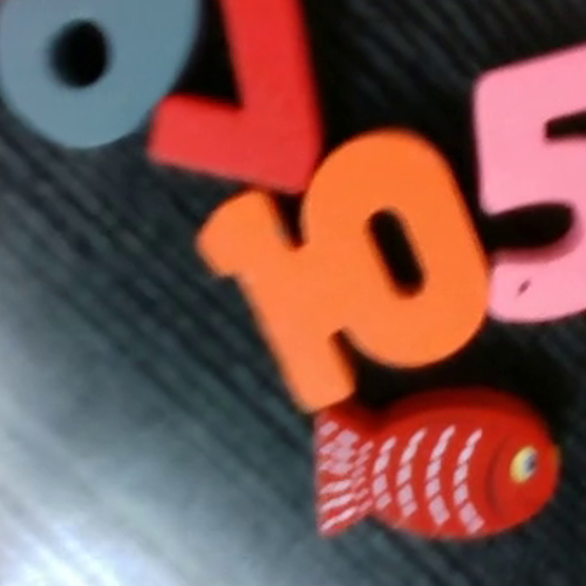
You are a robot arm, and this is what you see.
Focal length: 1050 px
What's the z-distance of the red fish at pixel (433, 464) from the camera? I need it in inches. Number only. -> 6.7
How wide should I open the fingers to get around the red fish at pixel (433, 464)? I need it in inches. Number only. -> 1.0
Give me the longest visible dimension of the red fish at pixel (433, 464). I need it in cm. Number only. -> 3.9
